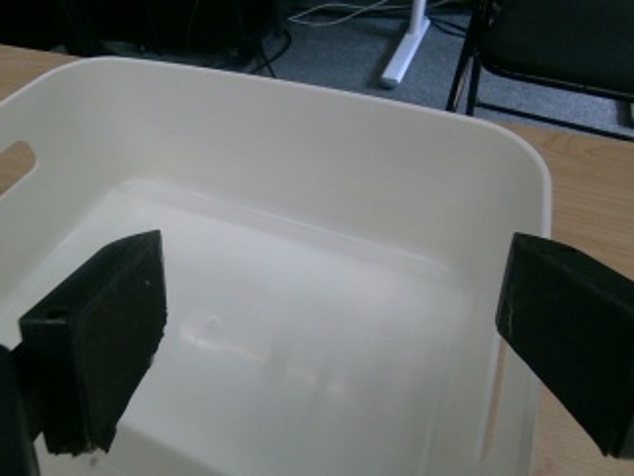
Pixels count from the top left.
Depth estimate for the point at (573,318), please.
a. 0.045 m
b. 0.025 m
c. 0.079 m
c. 0.079 m
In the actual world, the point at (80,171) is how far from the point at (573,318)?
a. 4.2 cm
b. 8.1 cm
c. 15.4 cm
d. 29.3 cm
d. 29.3 cm
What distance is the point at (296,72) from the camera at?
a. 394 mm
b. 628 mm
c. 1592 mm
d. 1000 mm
c. 1592 mm
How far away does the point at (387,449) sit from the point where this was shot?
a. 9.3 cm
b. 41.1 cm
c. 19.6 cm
c. 19.6 cm
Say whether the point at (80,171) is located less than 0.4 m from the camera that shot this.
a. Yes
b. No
a. Yes
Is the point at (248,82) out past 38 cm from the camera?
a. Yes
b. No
b. No
